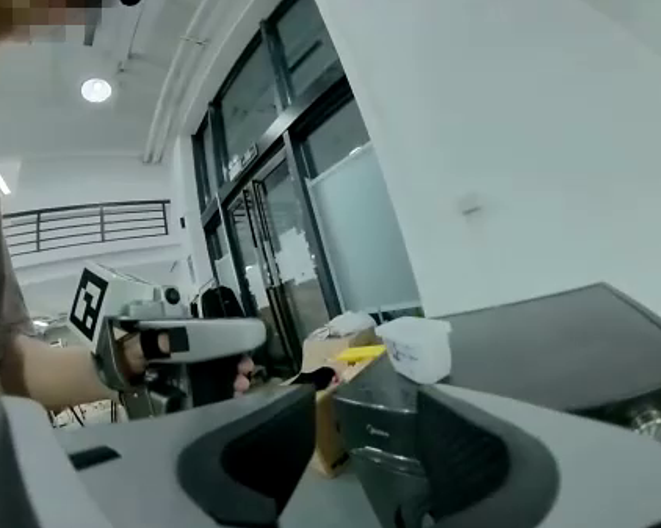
far object point 429,171 vs point 245,107 - Point 245,107.
depth reading for point 512,329 - 0.42m.
depth reading for point 207,311 - 2.85m.
depth order point 273,195 vs point 464,188 - farther - Point 273,195.
spatial distance point 429,171 to point 207,311 - 2.93m.
range to point 331,246 - 2.06m.
